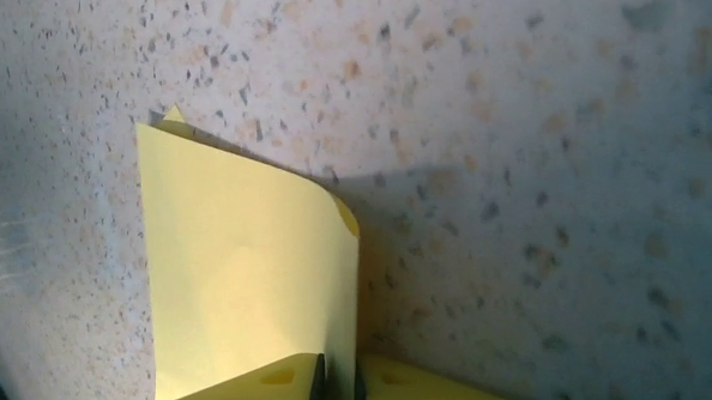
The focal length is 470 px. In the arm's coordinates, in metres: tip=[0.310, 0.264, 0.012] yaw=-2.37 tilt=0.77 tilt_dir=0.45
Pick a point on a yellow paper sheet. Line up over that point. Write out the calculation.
Yellow paper sheet: pixel (252, 246)
Where the gripper would land: (337, 376)
Offset right in the picture ≈ -0.028 m
Offset up in the picture ≈ 0.020 m
Picture right, in the arm's axes = (cos(yaw), sin(yaw)) = (cos(-2.37), sin(-2.37)) = (-0.717, -0.697)
Picture up, in the arm's axes = (-sin(yaw), cos(yaw)) = (0.697, -0.717)
Move = offset right × picture right + offset up × picture up = -0.028 × (-0.717, -0.697) + 0.020 × (0.697, -0.717) = (0.034, 0.005) m
New position = tip + move = (0.310, 0.264) + (0.034, 0.005) = (0.344, 0.269) m
Distance to move = √(0.034² + 0.005²) = 0.034 m
Lined up before moving (within 0.02 m)? 0.034 ≥ 0.02, so no
